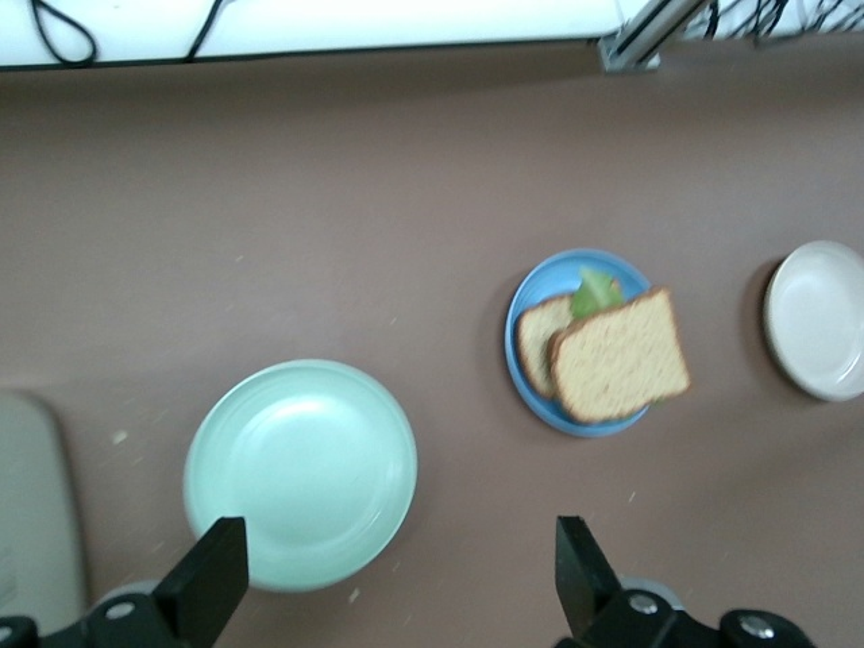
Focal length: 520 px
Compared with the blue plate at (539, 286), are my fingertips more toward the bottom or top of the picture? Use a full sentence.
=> The fingertips are nearer the bottom of the picture than the blue plate at (539, 286).
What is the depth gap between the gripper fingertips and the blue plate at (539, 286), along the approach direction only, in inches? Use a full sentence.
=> The approach depth from the fingertips to the blue plate at (539, 286) is about 16.5 inches.
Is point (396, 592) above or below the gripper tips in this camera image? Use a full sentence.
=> In the camera image, point (396, 592) is below the gripper tips.
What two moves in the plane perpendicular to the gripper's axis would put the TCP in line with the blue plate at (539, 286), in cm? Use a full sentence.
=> The sideways and vertical offset from the gripper's axis to the blue plate at (539, 286) is 12.3 centimetres to the right and 7.3 centimetres up.
